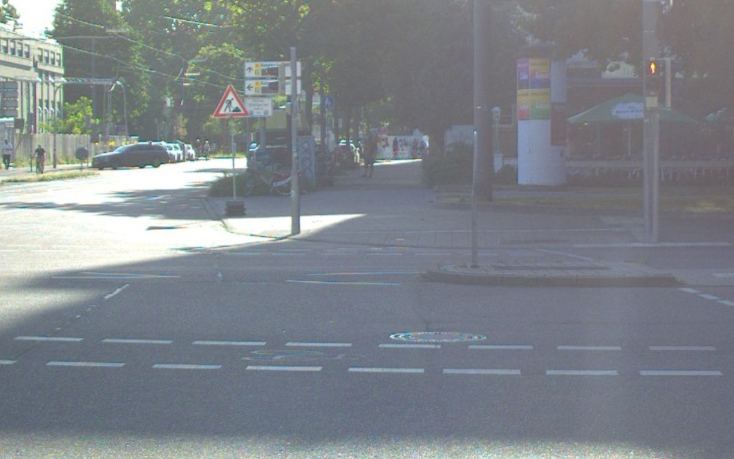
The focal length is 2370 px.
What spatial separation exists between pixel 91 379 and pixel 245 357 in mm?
2001

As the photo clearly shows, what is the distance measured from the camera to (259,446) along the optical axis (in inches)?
493

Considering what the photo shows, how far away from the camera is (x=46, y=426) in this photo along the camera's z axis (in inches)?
518

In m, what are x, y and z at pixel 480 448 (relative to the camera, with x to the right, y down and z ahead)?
(0.60, 1.15, 12.49)

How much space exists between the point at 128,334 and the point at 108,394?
4.27m

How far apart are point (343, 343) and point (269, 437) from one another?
5.72m

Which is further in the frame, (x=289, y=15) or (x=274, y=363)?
(x=289, y=15)

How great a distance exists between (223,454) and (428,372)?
4593 mm

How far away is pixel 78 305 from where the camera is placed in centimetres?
2174

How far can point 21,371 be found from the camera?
1625 cm

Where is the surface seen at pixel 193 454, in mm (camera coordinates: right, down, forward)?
(-886, 1140, 12144)

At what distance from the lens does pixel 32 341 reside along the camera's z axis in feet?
59.9

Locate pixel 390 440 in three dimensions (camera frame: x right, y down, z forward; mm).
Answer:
(129, 1125, 12741)

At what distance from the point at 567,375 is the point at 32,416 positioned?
4216 millimetres

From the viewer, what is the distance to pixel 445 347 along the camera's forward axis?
1829cm

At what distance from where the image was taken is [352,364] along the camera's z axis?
1694 centimetres

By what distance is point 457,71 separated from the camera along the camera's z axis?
7258 cm

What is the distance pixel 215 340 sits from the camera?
18530 mm

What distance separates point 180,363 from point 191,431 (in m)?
3.81
